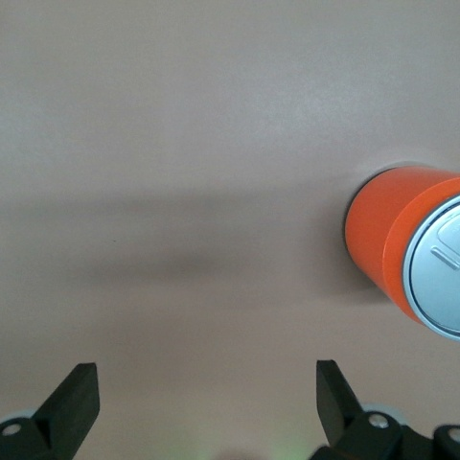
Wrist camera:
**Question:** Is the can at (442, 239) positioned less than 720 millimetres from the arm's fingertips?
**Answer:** yes

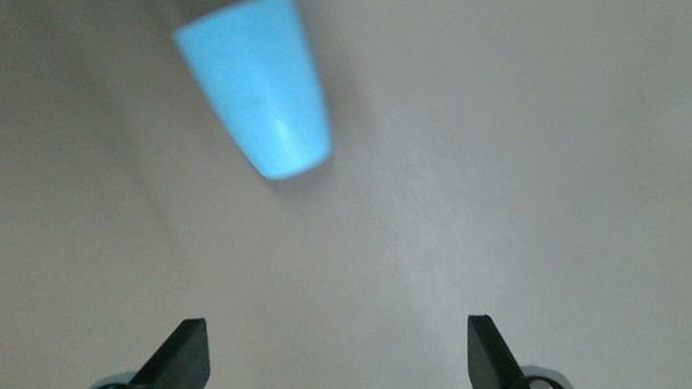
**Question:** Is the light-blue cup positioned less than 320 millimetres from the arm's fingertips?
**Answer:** yes

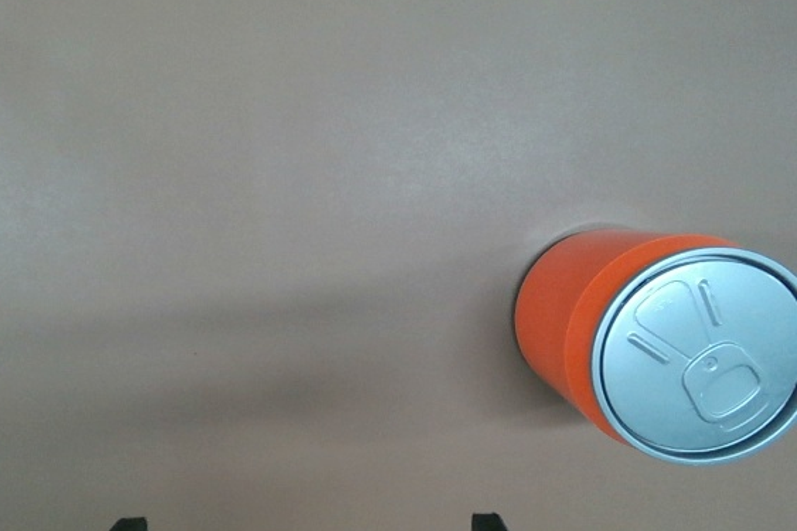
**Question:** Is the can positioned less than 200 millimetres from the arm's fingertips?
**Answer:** no

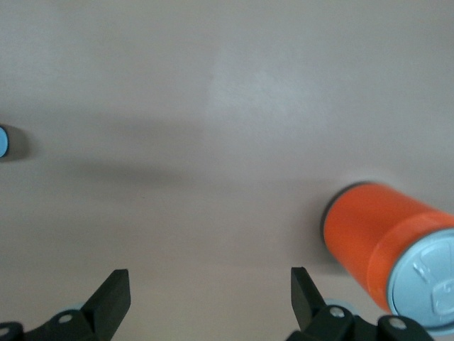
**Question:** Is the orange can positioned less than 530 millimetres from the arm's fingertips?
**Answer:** yes

